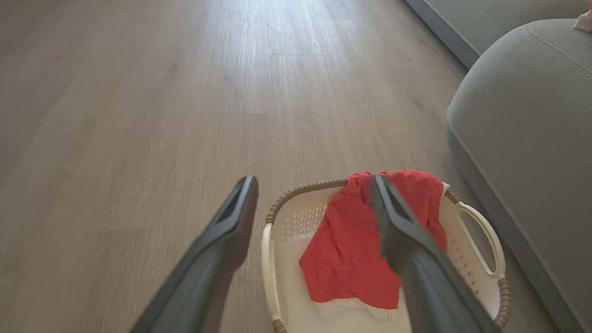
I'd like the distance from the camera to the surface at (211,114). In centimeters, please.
75.4 centimeters

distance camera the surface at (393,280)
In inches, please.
16.6 inches

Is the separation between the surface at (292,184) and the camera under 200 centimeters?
yes

